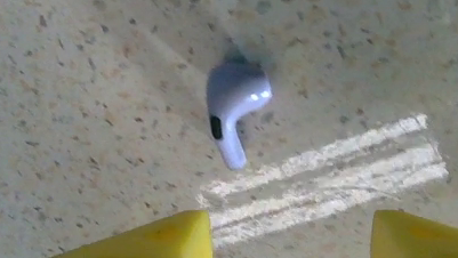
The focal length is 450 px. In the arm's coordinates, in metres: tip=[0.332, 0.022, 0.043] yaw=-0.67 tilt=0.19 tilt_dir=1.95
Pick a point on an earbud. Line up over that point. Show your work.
Earbud: at (238, 87)
Where the gripper would land: (310, 147)
Offset right in the picture ≈ -0.017 m
Offset up in the picture ≈ 0.023 m
Picture right, in the arm's axes = (cos(yaw), sin(yaw)) = (cos(-0.67), sin(-0.67)) = (0.784, -0.621)
Picture up, in the arm's axes = (-sin(yaw), cos(yaw)) = (0.621, 0.784)
Move = offset right × picture right + offset up × picture up = -0.017 × (0.784, -0.621) + 0.023 × (0.621, 0.784) = (0.001, 0.029) m
New position = tip + move = (0.332, 0.022) + (0.001, 0.029) = (0.333, 0.051) m
Distance to move = √(0.001² + 0.029²) = 0.029 m
Lined up before the move (within 0.02 m)? 0.029 ≥ 0.02, so no
